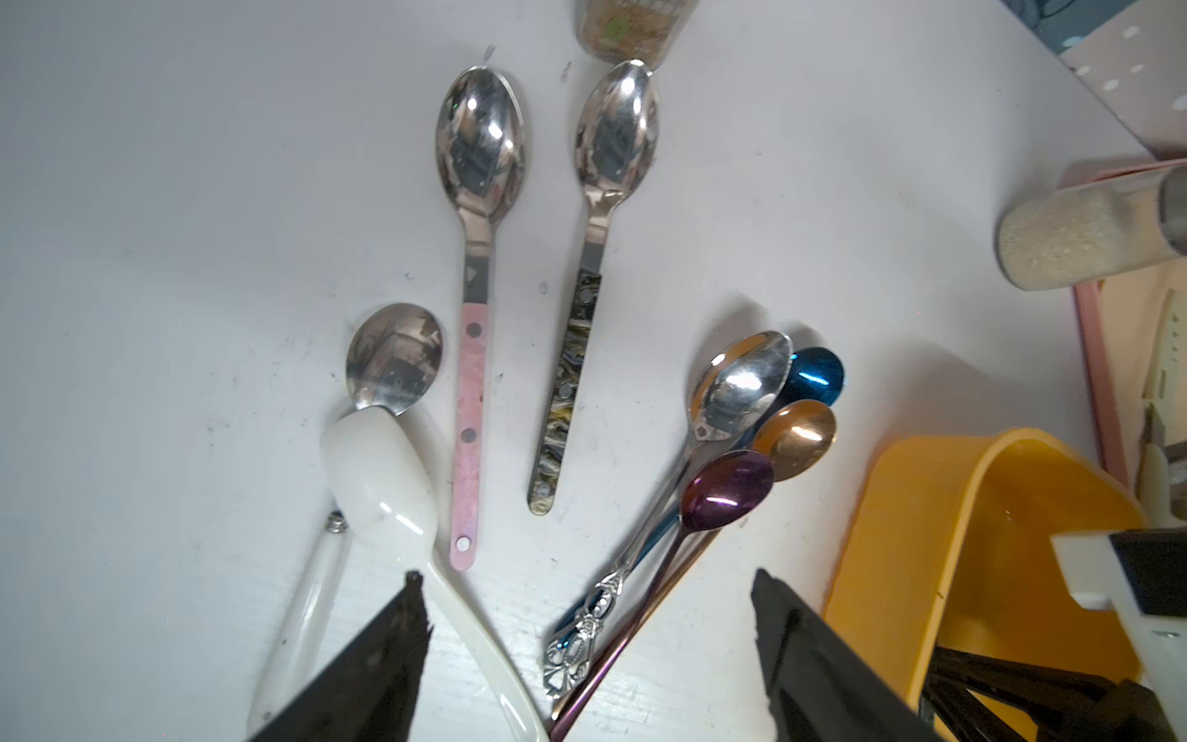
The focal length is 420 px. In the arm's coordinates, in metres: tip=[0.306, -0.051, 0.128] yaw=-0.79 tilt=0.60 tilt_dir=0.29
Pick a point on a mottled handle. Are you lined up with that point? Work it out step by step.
Mottled handle: pixel (541, 490)
Spot straight below the gripper: (519, 485)
Error right in the image ≈ 0.010 m
Error up in the image ≈ -0.001 m
Image right, in the arm's axes = (cos(yaw), sin(yaw)) = (cos(-0.79), sin(-0.79)) = (0.704, -0.710)
Image up, in the arm's axes = (-sin(yaw), cos(yaw)) = (0.710, 0.704)
Move = error right * image right + error up * image up = 0.010 * (0.704, -0.710) + (-0.001) * (0.710, 0.704) = (0.006, -0.008) m
Goal = tip + move = (0.306, -0.051) + (0.006, -0.008) = (0.312, -0.059) m
Length of the move = sqrt(0.006^2 + (-0.008)^2) = 0.010 m
Lined up (within 0.02 m)? 0.010 < 0.02, so yes
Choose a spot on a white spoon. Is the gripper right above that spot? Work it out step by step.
White spoon: pixel (381, 485)
Spot straight below the gripper: (519, 485)
Error right in the image ≈ -0.060 m
Error up in the image ≈ 0.008 m
Image right, in the arm's axes = (cos(yaw), sin(yaw)) = (cos(-0.79), sin(-0.79)) = (0.704, -0.710)
Image up, in the arm's axes = (-sin(yaw), cos(yaw)) = (0.710, 0.704)
Move = error right * image right + error up * image up = -0.060 * (0.704, -0.710) + 0.008 * (0.710, 0.704) = (-0.037, 0.048) m
Goal = tip + move = (0.306, -0.051) + (-0.037, 0.048) = (0.269, -0.003) m
Length of the move = sqrt((-0.037)^2 + 0.048^2) = 0.061 m
Lined up (within 0.02 m)? 0.061 >= 0.02, so no
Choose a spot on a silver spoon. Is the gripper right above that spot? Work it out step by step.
Silver spoon: pixel (620, 117)
Spot straight below the gripper: (519, 485)
Error right in the image ≈ 0.044 m
Error up in the image ≈ 0.168 m
Image right, in the arm's axes = (cos(yaw), sin(yaw)) = (cos(-0.79), sin(-0.79)) = (0.704, -0.710)
Image up, in the arm's axes = (-sin(yaw), cos(yaw)) = (0.710, 0.704)
Move = error right * image right + error up * image up = 0.044 * (0.704, -0.710) + 0.168 * (0.710, 0.704) = (0.150, 0.087) m
Goal = tip + move = (0.306, -0.051) + (0.150, 0.087) = (0.456, 0.036) m
Length of the move = sqrt(0.150^2 + 0.087^2) = 0.173 m
Lined up (within 0.02 m)? 0.173 >= 0.02, so no
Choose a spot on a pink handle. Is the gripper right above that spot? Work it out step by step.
Pink handle: pixel (472, 359)
Spot straight below the gripper: (519, 485)
Error right in the image ≈ -0.024 m
Error up in the image ≈ 0.059 m
Image right, in the arm's axes = (cos(yaw), sin(yaw)) = (cos(-0.79), sin(-0.79)) = (0.704, -0.710)
Image up, in the arm's axes = (-sin(yaw), cos(yaw)) = (0.710, 0.704)
Move = error right * image right + error up * image up = -0.024 * (0.704, -0.710) + 0.059 * (0.710, 0.704) = (0.025, 0.059) m
Goal = tip + move = (0.306, -0.051) + (0.025, 0.059) = (0.331, 0.008) m
Length of the move = sqrt(0.025^2 + 0.059^2) = 0.064 m
Lined up (within 0.02 m)? 0.064 >= 0.02, so no
